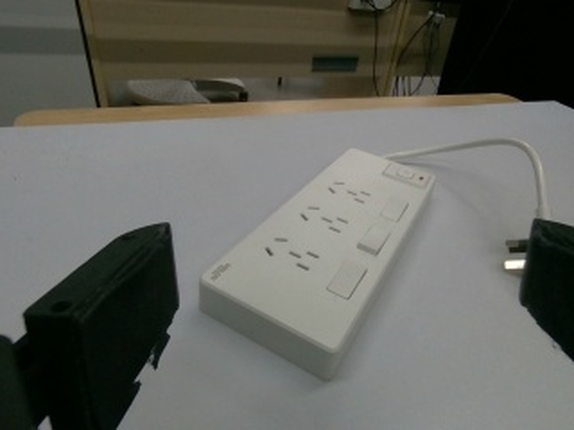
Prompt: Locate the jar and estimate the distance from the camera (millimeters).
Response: The camera can't see the jar from here.

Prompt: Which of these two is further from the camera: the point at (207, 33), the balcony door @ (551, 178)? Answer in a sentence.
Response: I can't answer that: there isn't a balcony door in the photo.

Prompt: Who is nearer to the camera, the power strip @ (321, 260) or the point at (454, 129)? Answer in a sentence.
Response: Between the power strip @ (321, 260) and the point at (454, 129), the lens is nearest to the power strip @ (321, 260).

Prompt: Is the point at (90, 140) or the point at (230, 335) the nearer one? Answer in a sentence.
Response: In the comparison between the point at (90, 140) and the point at (230, 335), the closer to the camera is the point at (230, 335).

